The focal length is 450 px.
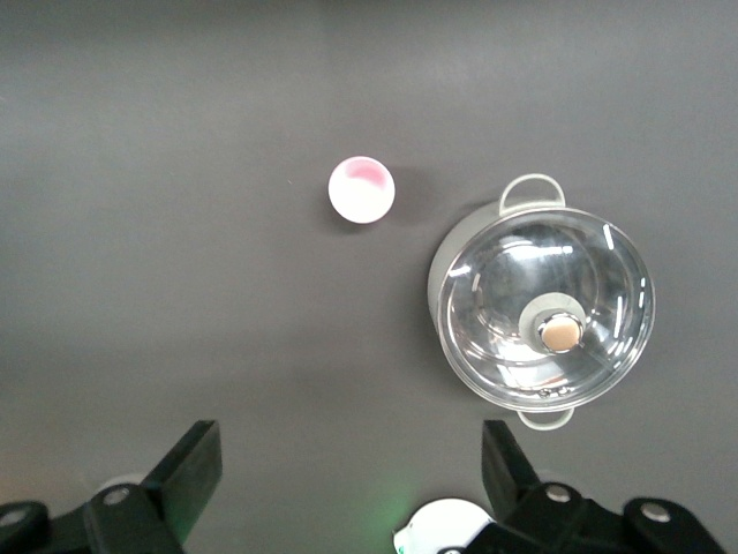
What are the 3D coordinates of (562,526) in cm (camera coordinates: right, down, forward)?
(3.9, 5.2, 9.2)

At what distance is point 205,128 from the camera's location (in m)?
0.599

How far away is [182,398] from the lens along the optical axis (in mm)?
697

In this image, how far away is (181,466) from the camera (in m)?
0.122

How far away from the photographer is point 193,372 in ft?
2.249

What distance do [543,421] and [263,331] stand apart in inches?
16.97

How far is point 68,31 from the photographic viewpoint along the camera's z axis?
1.899 ft

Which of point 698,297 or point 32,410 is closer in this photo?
point 698,297

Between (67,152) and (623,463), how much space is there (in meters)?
0.936

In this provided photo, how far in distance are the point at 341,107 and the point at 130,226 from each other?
34.5 cm

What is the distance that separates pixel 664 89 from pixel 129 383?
0.862 m

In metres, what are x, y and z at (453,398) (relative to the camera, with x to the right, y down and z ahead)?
(0.123, 0.181, 0.672)

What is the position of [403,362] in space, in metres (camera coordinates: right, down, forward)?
(0.046, 0.125, 0.663)

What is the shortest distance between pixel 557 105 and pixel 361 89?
0.828ft

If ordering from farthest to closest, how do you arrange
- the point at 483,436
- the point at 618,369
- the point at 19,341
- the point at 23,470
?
the point at 23,470 → the point at 19,341 → the point at 618,369 → the point at 483,436

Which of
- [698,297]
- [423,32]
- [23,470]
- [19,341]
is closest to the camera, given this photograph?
[423,32]

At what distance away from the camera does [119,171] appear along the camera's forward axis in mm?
618

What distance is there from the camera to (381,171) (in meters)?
0.553

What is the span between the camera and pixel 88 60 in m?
0.586

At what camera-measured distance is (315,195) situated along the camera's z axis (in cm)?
61.3

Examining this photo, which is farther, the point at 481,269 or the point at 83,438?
the point at 83,438

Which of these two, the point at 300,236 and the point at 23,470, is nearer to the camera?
the point at 300,236

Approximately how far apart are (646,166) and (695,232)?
0.115m
